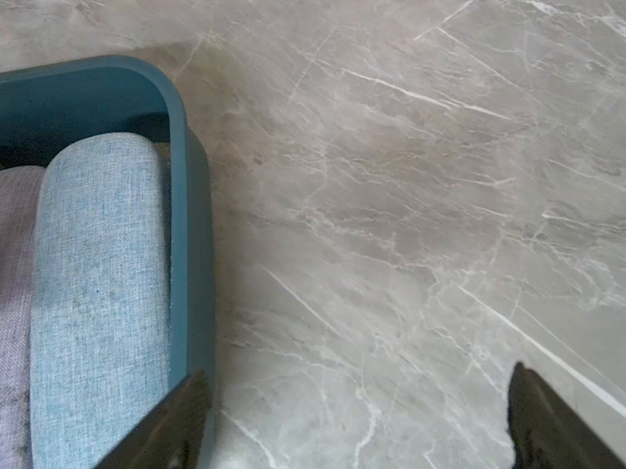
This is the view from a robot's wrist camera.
(1) How far must the jaws travel forward to reach the level of the dark teal storage box at 16,116 in millimeters?
Solution: 166 mm
(2) What's the lateral misalignment of the dark teal storage box at 16,116 relative to the jaws in millimeters?
Solution: Left: 212 mm
(3) How far is the dark teal storage box at 16,116 displaced vertically from the end effector's aim, in the end effector frame in millimeters?
Solution: Up: 15 mm
